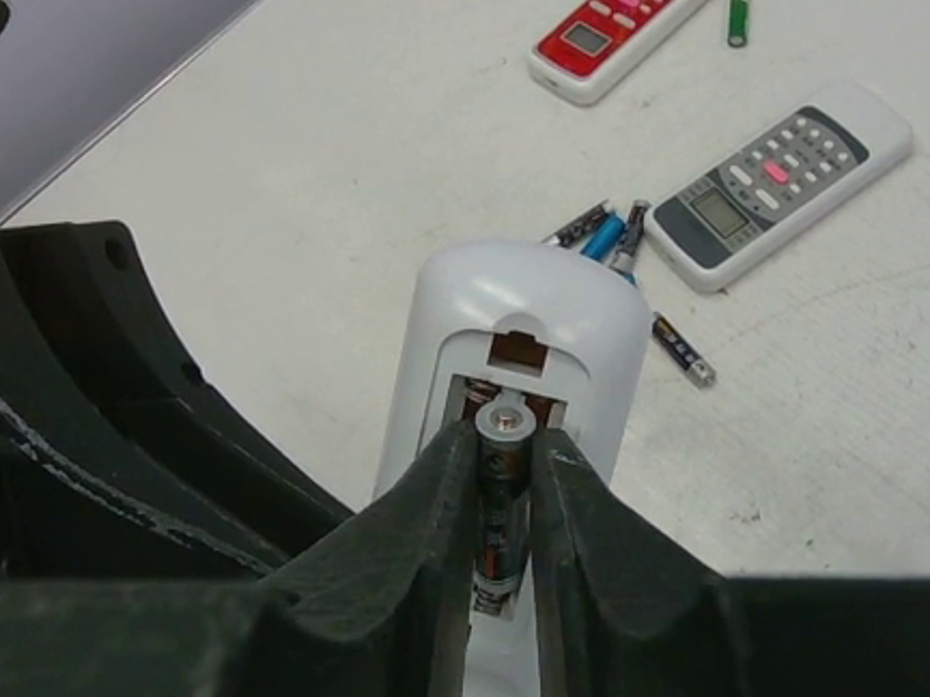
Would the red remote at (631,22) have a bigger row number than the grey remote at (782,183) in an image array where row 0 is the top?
no
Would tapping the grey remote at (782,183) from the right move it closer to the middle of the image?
yes
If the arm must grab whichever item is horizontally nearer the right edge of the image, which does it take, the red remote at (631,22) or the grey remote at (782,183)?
the grey remote
